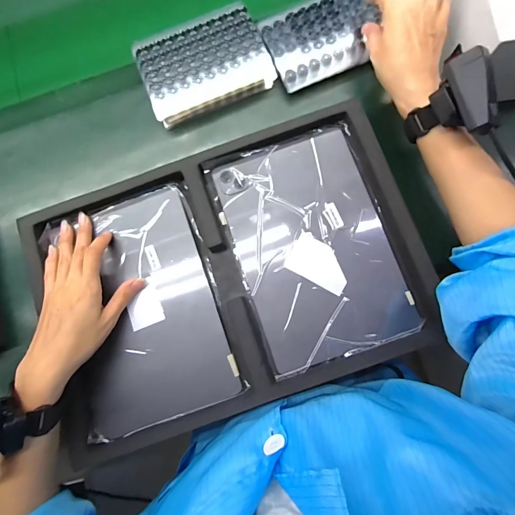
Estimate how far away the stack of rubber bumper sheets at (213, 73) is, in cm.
41.6
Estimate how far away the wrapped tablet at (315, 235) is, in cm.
37.2
